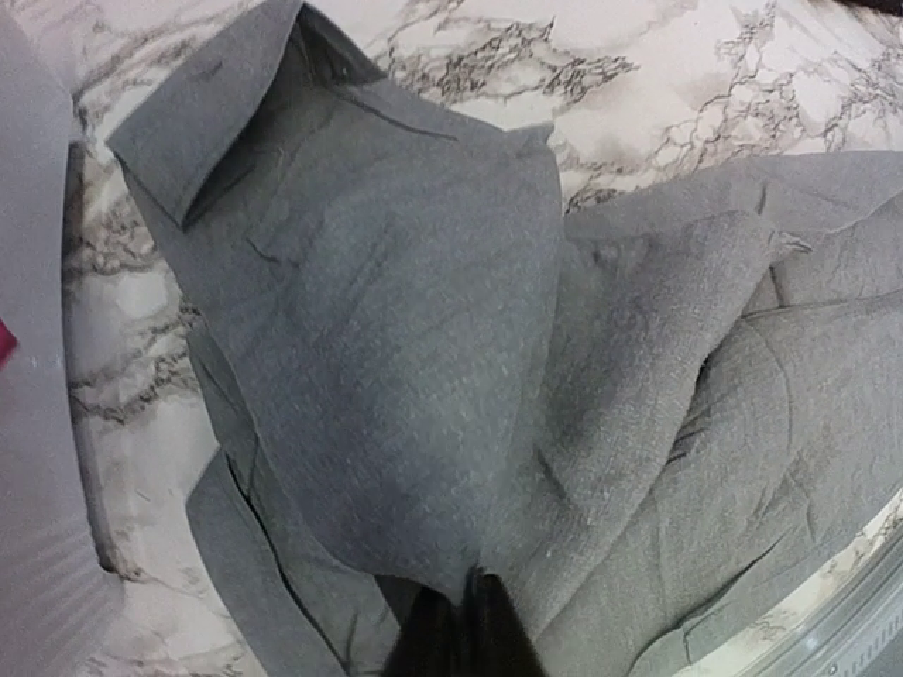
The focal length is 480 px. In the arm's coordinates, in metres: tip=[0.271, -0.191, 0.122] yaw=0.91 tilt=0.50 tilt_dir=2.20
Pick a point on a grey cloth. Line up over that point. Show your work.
Grey cloth: at (638, 416)
Going straight down, the gripper lands at: (427, 478)
Offset right in the picture: about 0.082 m
Offset up in the picture: about 0.028 m
Picture right, in the arm's axes = (cos(yaw), sin(yaw)) = (cos(0.91), sin(0.91)) = (0.614, 0.790)
Picture up, in the arm's axes = (-sin(yaw), cos(yaw)) = (-0.790, 0.614)
Move = offset right * picture right + offset up * picture up = 0.082 * (0.614, 0.790) + 0.028 * (-0.790, 0.614) = (0.028, 0.082) m
Target = tip + move = (0.271, -0.191) + (0.028, 0.082) = (0.299, -0.109) m
Length of the move = sqrt(0.028^2 + 0.082^2) = 0.087 m
Lined up already (within 0.02 m)? 0.087 >= 0.02, so no
